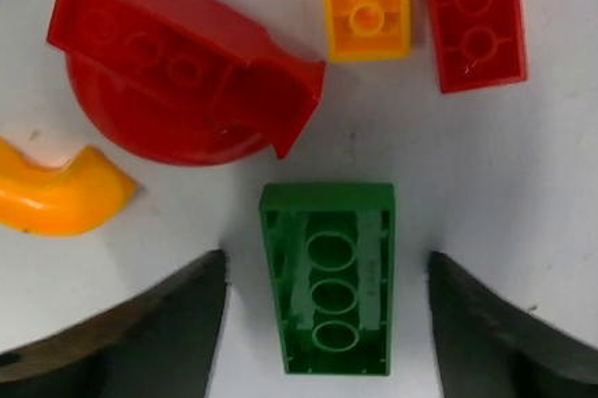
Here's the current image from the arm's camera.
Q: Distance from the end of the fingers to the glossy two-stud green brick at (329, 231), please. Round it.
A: 2 cm
